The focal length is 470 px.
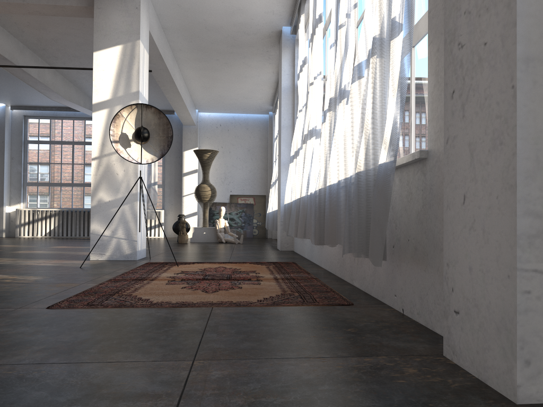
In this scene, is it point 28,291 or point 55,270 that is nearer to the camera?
point 28,291

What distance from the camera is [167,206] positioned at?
14.9 m

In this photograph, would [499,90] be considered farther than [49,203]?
No

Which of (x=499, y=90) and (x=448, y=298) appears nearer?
(x=499, y=90)

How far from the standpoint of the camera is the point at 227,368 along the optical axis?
162cm

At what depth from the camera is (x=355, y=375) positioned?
155cm

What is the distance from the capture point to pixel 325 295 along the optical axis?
10.5 feet

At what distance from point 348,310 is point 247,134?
12975 millimetres

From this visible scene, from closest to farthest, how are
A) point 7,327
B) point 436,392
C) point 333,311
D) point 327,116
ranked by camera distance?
point 436,392
point 7,327
point 333,311
point 327,116

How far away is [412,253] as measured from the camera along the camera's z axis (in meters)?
2.48

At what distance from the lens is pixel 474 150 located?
1.57 metres

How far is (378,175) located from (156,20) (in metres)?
6.77

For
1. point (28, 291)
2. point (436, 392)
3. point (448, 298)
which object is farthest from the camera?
point (28, 291)

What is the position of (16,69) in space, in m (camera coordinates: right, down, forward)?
(-5.43, -2.85, 9.25)

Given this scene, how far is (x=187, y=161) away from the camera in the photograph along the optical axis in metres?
14.6

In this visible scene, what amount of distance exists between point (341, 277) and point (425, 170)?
6.86 ft

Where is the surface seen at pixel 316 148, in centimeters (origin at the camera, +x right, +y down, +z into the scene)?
(31, -80, 570)

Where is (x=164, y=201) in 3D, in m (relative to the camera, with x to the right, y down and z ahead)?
(-4.04, -0.39, 14.96)

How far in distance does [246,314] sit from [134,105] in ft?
12.8

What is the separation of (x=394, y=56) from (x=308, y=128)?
3.30 m

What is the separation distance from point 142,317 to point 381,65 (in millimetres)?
1916

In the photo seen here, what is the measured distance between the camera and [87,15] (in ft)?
21.4

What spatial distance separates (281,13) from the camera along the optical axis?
7.78 metres
